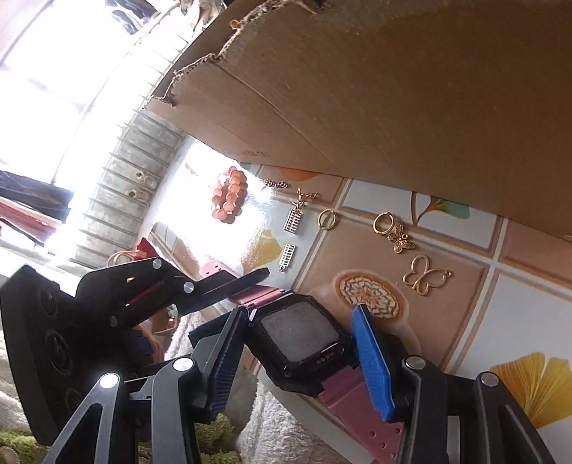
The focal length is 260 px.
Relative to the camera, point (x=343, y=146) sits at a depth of 11.9 cm.
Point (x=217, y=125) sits 17.0 cm from the camera.
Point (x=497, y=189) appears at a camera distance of 7.5 cm.
